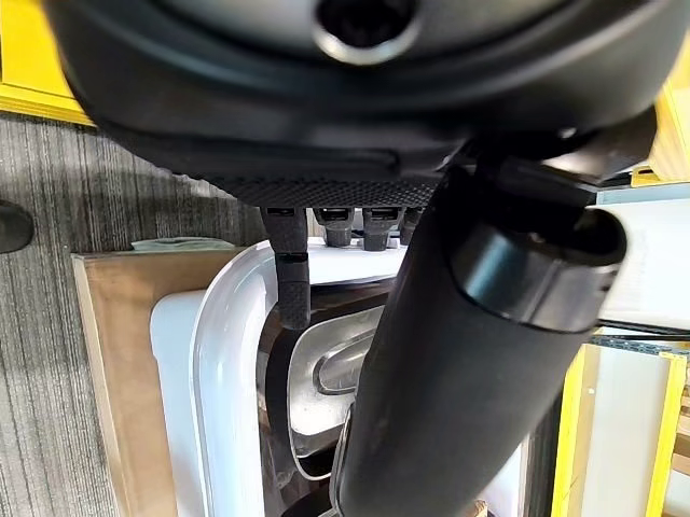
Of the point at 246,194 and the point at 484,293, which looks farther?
the point at 246,194

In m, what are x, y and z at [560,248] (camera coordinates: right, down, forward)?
(0.035, -0.004, 0.058)

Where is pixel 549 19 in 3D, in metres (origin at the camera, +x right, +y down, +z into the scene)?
(0.022, -0.029, 0.038)

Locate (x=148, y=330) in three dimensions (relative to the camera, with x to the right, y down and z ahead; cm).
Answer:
(-25.7, 7.0, 39.7)

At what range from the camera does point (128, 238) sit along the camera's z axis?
51.4 cm

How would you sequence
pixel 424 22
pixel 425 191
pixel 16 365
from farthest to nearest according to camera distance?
pixel 16 365, pixel 425 191, pixel 424 22

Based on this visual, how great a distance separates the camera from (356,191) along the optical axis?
0.266ft

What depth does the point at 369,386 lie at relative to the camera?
0.277 ft

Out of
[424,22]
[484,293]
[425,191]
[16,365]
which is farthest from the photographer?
[16,365]

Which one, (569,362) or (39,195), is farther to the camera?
(39,195)

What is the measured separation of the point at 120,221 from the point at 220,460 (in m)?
0.466

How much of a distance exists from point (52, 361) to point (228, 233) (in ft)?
1.030

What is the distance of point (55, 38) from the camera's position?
4.5cm

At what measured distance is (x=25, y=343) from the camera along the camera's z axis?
17.48 inches

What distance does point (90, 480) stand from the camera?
50.3 cm

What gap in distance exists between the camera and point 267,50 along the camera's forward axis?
42mm

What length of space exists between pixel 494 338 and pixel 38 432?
0.661m

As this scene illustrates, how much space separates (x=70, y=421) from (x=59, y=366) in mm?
86

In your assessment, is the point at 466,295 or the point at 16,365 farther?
the point at 16,365

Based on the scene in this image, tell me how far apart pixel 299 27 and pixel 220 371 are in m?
0.176

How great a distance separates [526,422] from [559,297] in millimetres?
32

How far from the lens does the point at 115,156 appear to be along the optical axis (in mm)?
492

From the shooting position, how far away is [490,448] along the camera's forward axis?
7.6 centimetres
